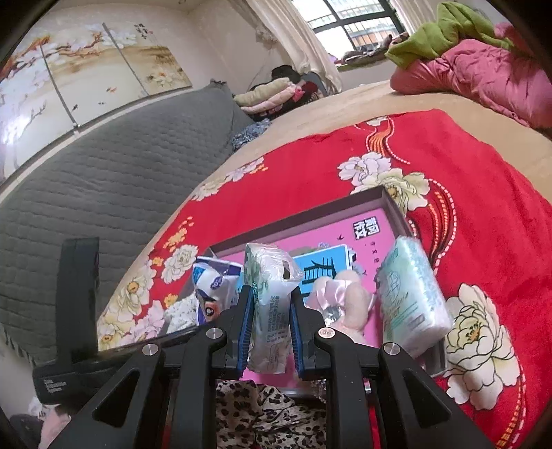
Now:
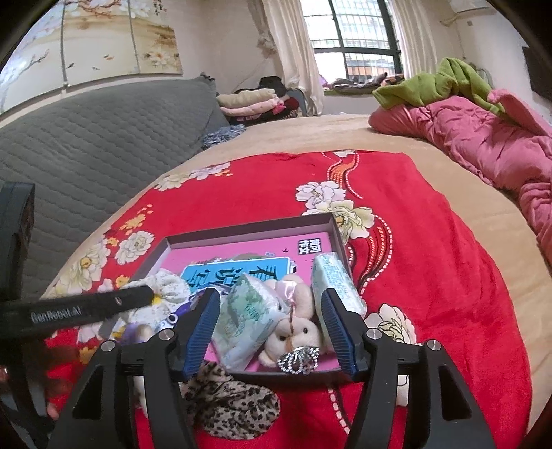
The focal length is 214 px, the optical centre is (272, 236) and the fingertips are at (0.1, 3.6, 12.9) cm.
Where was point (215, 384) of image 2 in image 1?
[273, 412]
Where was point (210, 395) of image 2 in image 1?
[268, 424]
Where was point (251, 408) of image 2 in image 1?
[316, 433]
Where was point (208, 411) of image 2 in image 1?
[268, 437]
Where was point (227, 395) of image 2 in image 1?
[288, 424]
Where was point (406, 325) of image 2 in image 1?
[488, 306]
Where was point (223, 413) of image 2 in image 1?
[285, 439]
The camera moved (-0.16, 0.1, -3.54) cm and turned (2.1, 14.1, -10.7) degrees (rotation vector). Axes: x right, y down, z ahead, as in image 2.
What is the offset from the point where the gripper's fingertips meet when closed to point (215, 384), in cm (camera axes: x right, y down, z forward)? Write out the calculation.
In image 1: (273, 412)
Lens distortion: too large to triangulate
Depth ~ 12.6 cm
Right of the camera ~ -4.2 cm
Down from the camera ~ 10.9 cm
Offset = (right, down, depth) - fingertips = (-4.2, 10.9, 12.6) - (0.1, 3.6, 12.9) = (-4.3, 7.3, -0.3) cm
Is that point where the fingertips would close? no
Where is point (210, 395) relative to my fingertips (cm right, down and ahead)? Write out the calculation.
In image 1: (268, 424)
Lens distortion: too large to triangulate
Depth ~ 12.2 cm
Right of the camera ~ -4.7 cm
Down from the camera ~ 11.9 cm
Offset = (right, down, depth) - fingertips = (-4.7, 11.9, 12.2) - (0.1, 3.6, 12.9) = (-4.8, 8.3, -0.7) cm
Is that point where the fingertips would close? no
